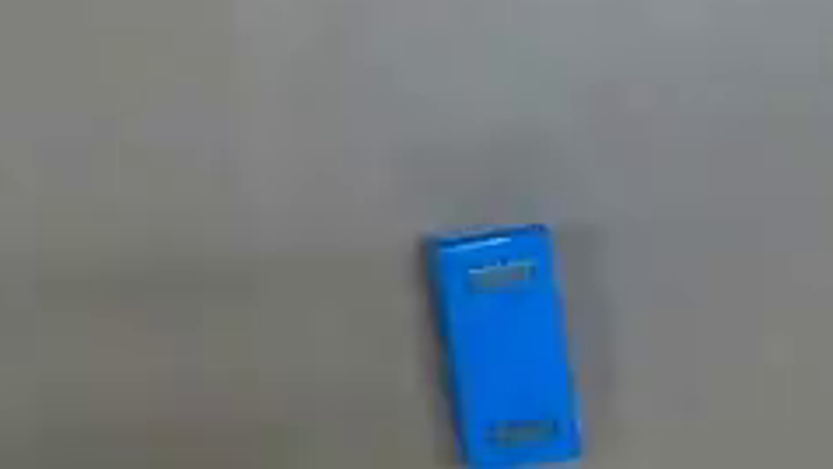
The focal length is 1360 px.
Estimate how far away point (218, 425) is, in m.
0.640
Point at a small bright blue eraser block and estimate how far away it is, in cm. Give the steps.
Position in the image: (502, 309)
Edges: (487, 231), (524, 466)
Apparent size = sqrt((524 - 487)^2 + (466 - 231)^2) = 238 px
Real size: about 10.8 cm
Depth = focal length * real size / apparent size = 1360 * 10.8 / 238 = 61.7 cm
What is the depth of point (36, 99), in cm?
62.2
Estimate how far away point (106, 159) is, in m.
0.626
